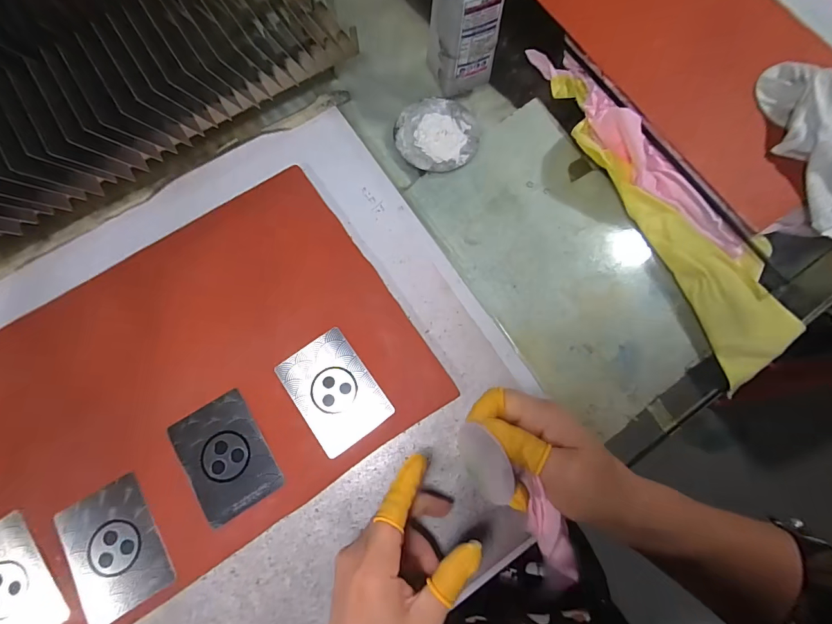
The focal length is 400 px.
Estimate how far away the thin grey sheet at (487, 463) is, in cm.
24.7
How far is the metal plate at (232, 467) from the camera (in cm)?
31.1
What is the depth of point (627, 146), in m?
0.362
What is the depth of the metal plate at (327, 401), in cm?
32.6
